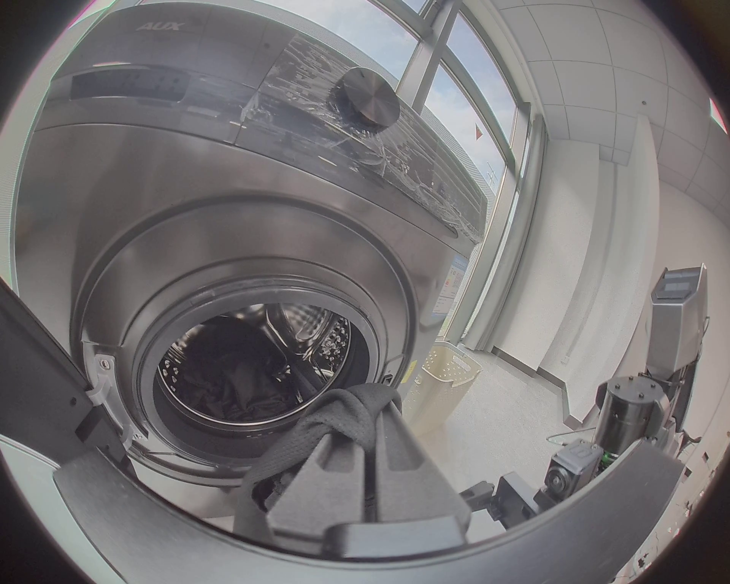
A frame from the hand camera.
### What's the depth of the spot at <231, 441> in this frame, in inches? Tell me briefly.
In camera coordinates, the spot at <231, 441> has a depth of 9.4 in.

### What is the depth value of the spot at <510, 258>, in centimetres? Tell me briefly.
Measured from the camera, the spot at <510, 258> is 171.5 cm away.

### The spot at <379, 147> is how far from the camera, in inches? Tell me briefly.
The camera sees the spot at <379, 147> at a depth of 6.0 in.

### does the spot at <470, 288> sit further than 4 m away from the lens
no

